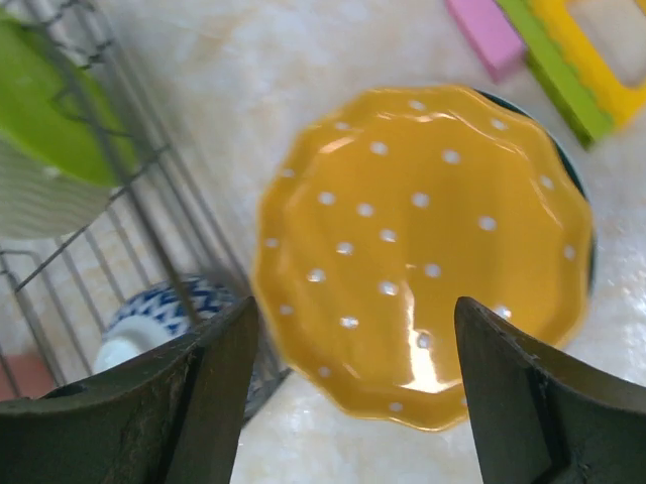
Operator: vertically in the picture, does the dish rack at column 33, row 292 go down or up to reach the lime green plate at column 1, row 78?
Robot: up
Operator: What horizontal direction in the frame should the lime green plate at column 1, row 78 be shifted so that it lines up with the gripper?
Robot: right
Operator: Horizontally in the frame, is the hand to the right or left of the dish rack at column 33, row 292?
Robot: right
Operator: Compared with the dish rack at column 33, row 292, is the lime green plate at column 1, row 78 closer to the camera or farther from it?
Robot: closer
